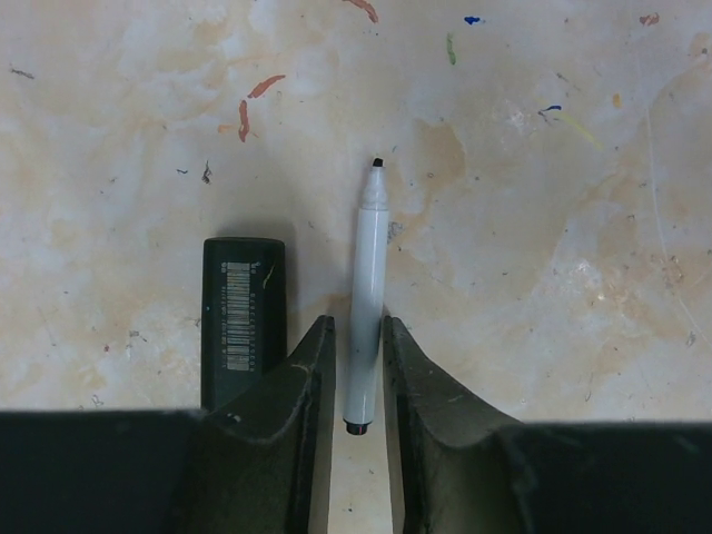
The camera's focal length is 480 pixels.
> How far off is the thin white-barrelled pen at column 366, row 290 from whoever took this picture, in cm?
about 14.5 centimeters
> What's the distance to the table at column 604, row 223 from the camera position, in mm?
about 143 millimeters
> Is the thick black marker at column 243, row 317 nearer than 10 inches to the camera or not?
yep
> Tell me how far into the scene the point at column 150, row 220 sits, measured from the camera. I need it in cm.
about 14.9 centimeters
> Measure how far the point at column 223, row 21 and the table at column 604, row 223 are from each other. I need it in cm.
about 12.7 centimeters
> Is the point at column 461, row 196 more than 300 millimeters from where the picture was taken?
nope
